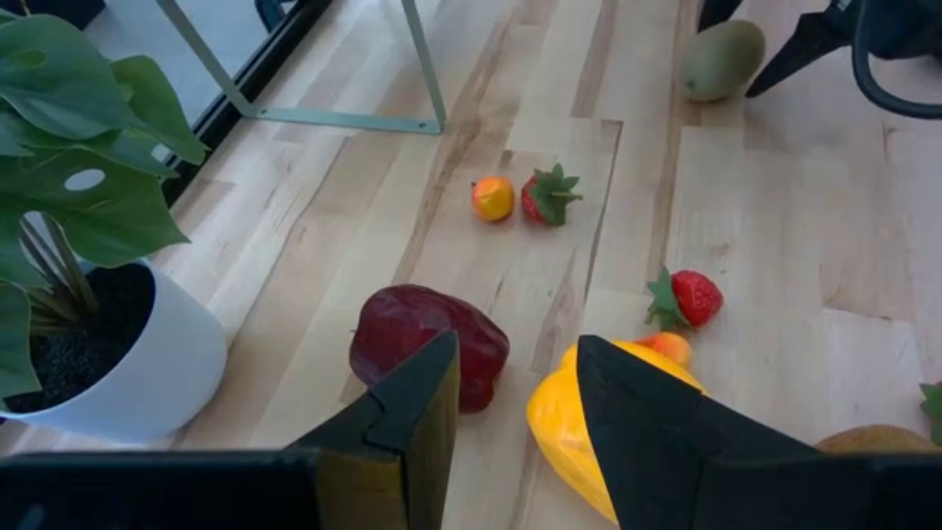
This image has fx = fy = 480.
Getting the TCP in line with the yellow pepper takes 2 centimetres to the right and 7 centimetres down.
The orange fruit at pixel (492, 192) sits 23 centimetres from the gripper's fingertips.
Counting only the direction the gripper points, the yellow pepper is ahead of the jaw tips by 8 centimetres.
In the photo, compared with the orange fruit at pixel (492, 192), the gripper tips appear lower.
